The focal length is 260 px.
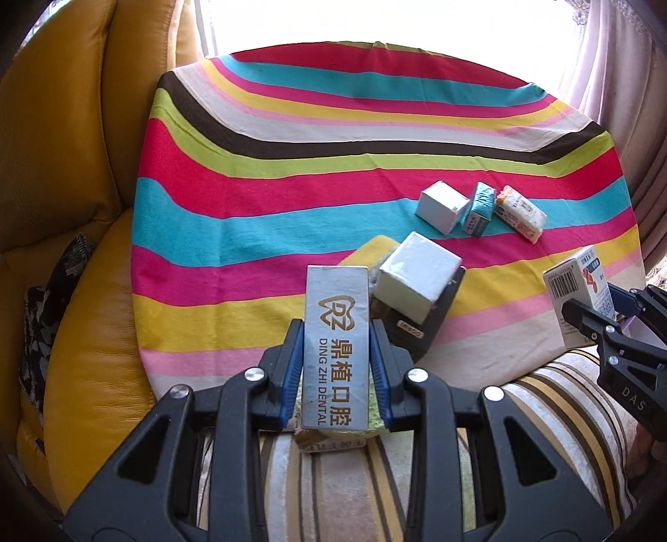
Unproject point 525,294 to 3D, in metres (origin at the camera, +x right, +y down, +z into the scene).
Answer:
(0.204, 0.032, 0.222)

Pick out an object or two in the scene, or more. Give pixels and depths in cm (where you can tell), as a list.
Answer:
- silver dental box (337, 334): 11.4 cm
- yellow leather sofa (63, 167)

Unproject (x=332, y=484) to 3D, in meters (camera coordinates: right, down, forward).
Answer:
(-0.002, 0.136, 0.116)

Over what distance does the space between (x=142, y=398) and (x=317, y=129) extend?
1.434 ft

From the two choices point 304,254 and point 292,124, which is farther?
point 292,124

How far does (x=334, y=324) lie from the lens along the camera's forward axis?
0.379 feet

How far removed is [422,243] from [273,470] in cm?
18.7

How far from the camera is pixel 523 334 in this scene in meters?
0.198

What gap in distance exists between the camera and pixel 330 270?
0.416 ft

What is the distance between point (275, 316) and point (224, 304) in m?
0.052

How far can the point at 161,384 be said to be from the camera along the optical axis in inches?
6.60

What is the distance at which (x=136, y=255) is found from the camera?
7.11 inches

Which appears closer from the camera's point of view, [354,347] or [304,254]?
[354,347]

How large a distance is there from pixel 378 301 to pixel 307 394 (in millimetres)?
94

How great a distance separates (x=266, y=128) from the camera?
14.23 inches

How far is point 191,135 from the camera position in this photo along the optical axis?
251 mm

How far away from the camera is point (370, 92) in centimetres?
45.5

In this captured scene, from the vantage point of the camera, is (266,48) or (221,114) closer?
(221,114)
